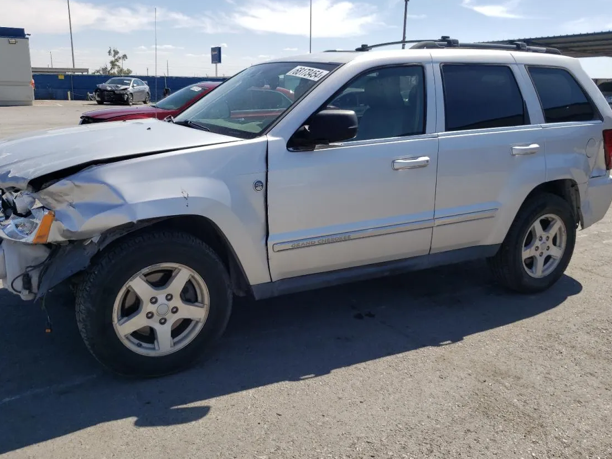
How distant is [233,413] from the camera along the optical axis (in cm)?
300

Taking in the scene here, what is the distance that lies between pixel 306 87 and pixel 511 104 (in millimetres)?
1769

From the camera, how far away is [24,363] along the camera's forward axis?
11.1ft

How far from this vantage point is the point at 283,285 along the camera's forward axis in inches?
143

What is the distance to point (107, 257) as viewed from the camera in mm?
3053

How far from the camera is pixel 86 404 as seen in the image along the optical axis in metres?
3.02

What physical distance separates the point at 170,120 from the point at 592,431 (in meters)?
3.51

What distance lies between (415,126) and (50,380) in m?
2.83

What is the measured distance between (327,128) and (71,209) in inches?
58.6

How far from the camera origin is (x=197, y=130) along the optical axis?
3.83 m

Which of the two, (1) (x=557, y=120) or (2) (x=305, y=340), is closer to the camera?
(2) (x=305, y=340)

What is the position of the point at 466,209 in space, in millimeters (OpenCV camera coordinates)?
(1177, -144, 4217)

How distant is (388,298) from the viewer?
15.2 ft

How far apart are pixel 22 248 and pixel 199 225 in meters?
0.98

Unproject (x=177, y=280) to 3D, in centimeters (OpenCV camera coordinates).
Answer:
(-73, 29, 325)

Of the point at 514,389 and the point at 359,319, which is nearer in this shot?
the point at 514,389

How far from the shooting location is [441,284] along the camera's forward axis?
502 centimetres

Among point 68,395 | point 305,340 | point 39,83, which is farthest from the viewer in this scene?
point 39,83

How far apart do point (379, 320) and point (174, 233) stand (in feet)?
5.78

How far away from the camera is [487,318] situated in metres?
4.34

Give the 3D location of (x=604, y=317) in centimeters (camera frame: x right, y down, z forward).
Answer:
(227, 67, 439)

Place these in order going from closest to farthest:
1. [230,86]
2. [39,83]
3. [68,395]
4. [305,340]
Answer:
[68,395]
[305,340]
[230,86]
[39,83]
